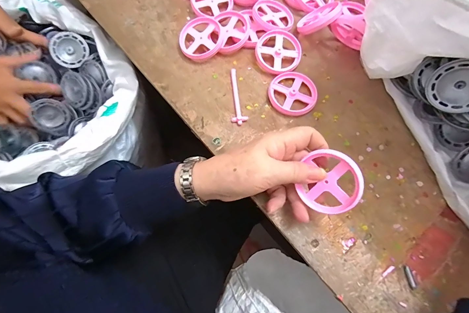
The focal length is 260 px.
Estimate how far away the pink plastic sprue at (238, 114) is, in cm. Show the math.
Opposite edges: (235, 69), (236, 123)
Actual size ≈ 7.4 cm
Size in pixels = √((236 − 235)² + (123 − 69)²) = 54 px
Depth = focal length × actual size / size in pixels = 260 × 7.4 / 54 = 35.6 cm
